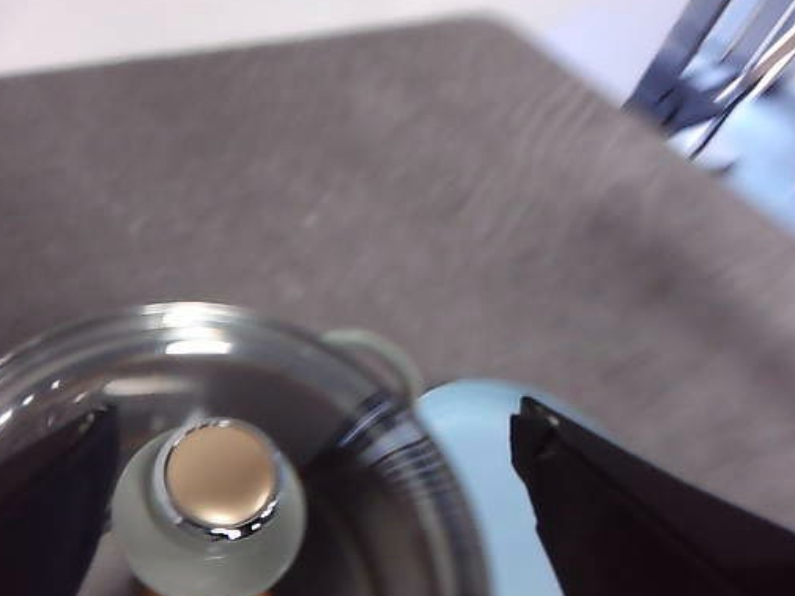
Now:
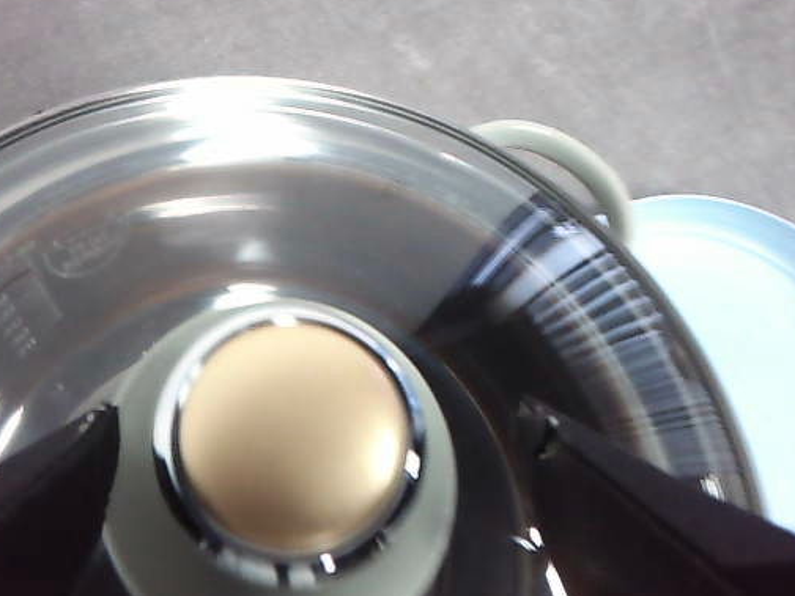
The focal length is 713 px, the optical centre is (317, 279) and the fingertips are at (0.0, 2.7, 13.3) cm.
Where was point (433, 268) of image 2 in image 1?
[308, 429]
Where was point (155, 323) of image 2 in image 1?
[133, 451]
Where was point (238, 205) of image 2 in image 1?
[181, 382]
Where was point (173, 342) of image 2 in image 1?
[158, 440]
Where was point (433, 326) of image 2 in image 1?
[310, 471]
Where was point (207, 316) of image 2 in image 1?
[176, 428]
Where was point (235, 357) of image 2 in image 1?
[195, 440]
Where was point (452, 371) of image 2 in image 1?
[322, 503]
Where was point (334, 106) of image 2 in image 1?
[241, 324]
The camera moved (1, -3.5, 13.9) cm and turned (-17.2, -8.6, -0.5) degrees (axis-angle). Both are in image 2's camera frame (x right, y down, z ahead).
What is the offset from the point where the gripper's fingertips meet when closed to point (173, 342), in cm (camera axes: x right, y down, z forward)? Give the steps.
In image 1: (158, 440)
Lens distortion: small
Corrected for the turn = (158, 440) rotated by (17.2, 8.6, 0.5) degrees = (270, 221)
Shift in y = 221 − 342 = -121 px
Pixels from centre = 221 − 279 = -58 px
Depth = (focal length × move down − pixels from centre × move ahead) ÷ shift = (713 × (-3.5) − (-58) × 13.9) ÷ (-121) = (-2495.5 − (-806.2)) ÷ (-121) = -1689.3 ÷ (-121) = 14.0 cm
Right of the camera = (x − centre x) × depth ÷ focal length = (173 − 317) × 14.0 ÷ 713 = -2.8 cm
Down from the camera = (y − centre y) × depth ÷ focal length = (342 − 279) × 14.0 ÷ 713 = 1.2 cm
From the fingertips = (right, down, depth) − fingertips = (-2.8, 1.2, 14.0) − (0.0, 2.7, 13.3) = (-2.8, -1.5, 0.7) cm
Between the fingers? maybe
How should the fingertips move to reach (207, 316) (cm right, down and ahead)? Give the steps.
In image 1: (176, 428)
Lens distortion: small
Corrected for the turn = (176, 428) rotated by (17.2, 8.6, 0.5) degrees = (287, 210)
Shift in y = 210 − 316 = -106 px
Pixels from centre = 210 − 279 = -69 px
Depth = (focal length × move down − pixels from centre × move ahead) ÷ shift = (713 × (-3.5) − (-69) × 13.9) ÷ (-106) = (-2495.5 − (-959.1)) ÷ (-106) = -1536.4 ÷ (-106) = 14.5 cm
Right of the camera = (x − centre x) × depth ÷ focal length = (207 − 317) × 14.5 ÷ 713 = -2.2 cm
Down from the camera = (y − centre y) × depth ÷ focal length = (316 − 279) × 14.5 ÷ 713 = 0.8 cm
From the fingertips = (right, down, depth) − fingertips = (-2.2, 0.8, 14.5) − (0.0, 2.7, 13.3) = (-2.2, -1.9, 1.2) cm
Between the fingers? no
